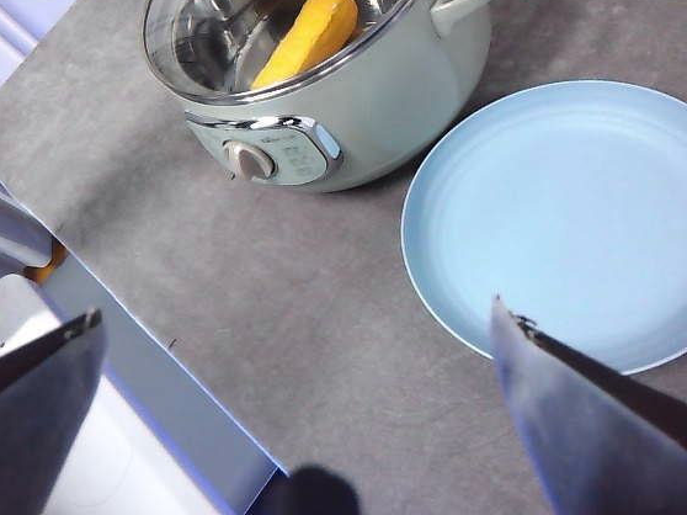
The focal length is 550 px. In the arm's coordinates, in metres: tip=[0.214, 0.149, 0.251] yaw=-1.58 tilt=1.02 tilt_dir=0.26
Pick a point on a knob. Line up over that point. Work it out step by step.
Knob: pixel (250, 163)
Where the gripper would land: (462, 481)
Gap right in the picture ~ -0.104 m
Gap up in the picture ~ 0.197 m
Picture right, in the arm's axes = (cos(yaw), sin(yaw)) = (cos(-1.58), sin(-1.58)) = (-0.009, -1.000)
Picture up, in the arm's axes = (-sin(yaw), cos(yaw)) = (1.000, -0.009)
Move = gap right * picture right + gap up * picture up = -0.104 * (-0.009, -1.000) + 0.197 * (1.000, -0.009) = (0.198, 0.102) m
Goal = tip + move = (0.214, 0.149) + (0.198, 0.102) = (0.412, 0.251) m
Distance to move = sqrt(0.198**2 + 0.102**2) = 0.223 m
Lined up before moving (within 0.02 m)? 0.223 >= 0.02, so no
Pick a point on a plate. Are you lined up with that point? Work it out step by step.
Plate: pixel (548, 201)
Where the gripper would land: (462, 481)
Gap right in the picture ~ 0.083 m
Gap up in the picture ~ 0.162 m
Picture right, in the arm's axes = (cos(yaw), sin(yaw)) = (cos(-1.58), sin(-1.58)) = (-0.009, -1.000)
Picture up, in the arm's axes = (-sin(yaw), cos(yaw)) = (1.000, -0.009)
Move = gap right * picture right + gap up * picture up = 0.083 * (-0.009, -1.000) + 0.162 * (1.000, -0.009) = (0.161, -0.084) m
Goal = tip + move = (0.214, 0.149) + (0.161, -0.084) = (0.375, 0.065) m
Distance to move = sqrt(0.161**2 + (-0.084)**2) = 0.182 m
Lined up (within 0.02 m)? 0.182 >= 0.02, so no
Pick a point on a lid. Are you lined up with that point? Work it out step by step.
Lid: pixel (212, 37)
Where the gripper would land: (462, 481)
Gap right in the picture ~ -0.143 m
Gap up in the picture ~ 0.337 m
Picture right, in the arm's axes = (cos(yaw), sin(yaw)) = (cos(-1.58), sin(-1.58)) = (-0.009, -1.000)
Picture up, in the arm's axes = (-sin(yaw), cos(yaw)) = (1.000, -0.009)
Move = gap right * picture right + gap up * picture up = -0.143 * (-0.009, -1.000) + 0.337 * (1.000, -0.009) = (0.338, 0.140) m
Goal = tip + move = (0.214, 0.149) + (0.338, 0.140) = (0.552, 0.289) m
Distance to move = sqrt(0.338**2 + 0.140**2) = 0.366 m
Lined up (within 0.02 m)? 0.366 >= 0.02, so no
